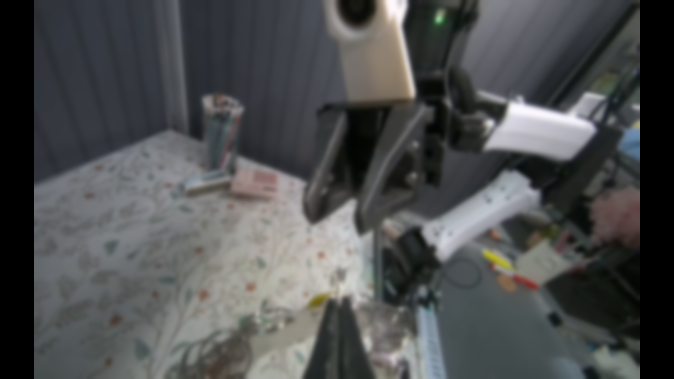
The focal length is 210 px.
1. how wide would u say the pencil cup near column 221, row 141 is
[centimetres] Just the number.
8.5
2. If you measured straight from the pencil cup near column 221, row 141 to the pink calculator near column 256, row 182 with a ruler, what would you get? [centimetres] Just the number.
13.0
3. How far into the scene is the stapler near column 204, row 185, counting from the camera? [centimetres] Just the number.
51.7
